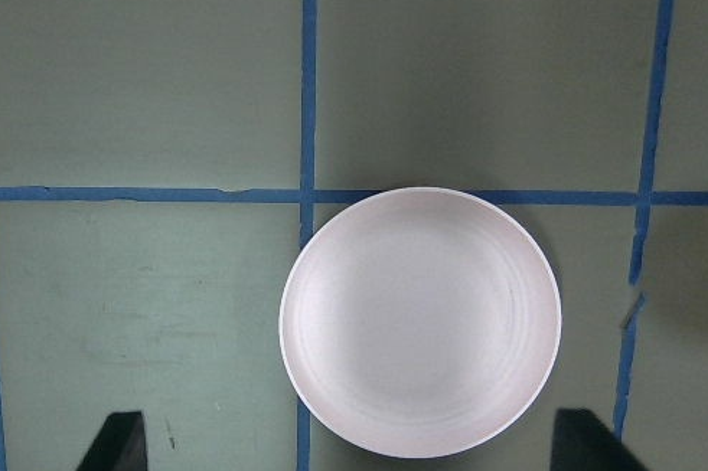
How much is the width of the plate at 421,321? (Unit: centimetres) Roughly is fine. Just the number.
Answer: 20
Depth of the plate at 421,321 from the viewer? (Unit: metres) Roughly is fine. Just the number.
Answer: 0.50
